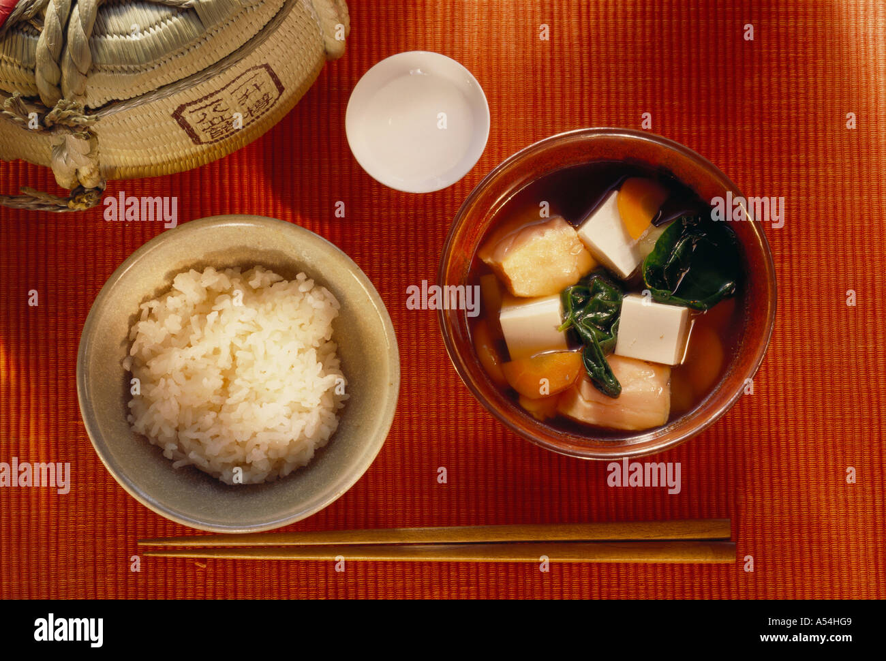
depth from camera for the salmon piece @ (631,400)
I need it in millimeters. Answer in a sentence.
It's roughly 400 mm from the lens.
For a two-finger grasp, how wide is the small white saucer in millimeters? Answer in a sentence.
I'd say 57 mm.
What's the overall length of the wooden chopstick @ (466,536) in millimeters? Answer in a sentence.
It's 229 mm long.
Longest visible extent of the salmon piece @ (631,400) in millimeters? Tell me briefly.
About 41 mm, I think.
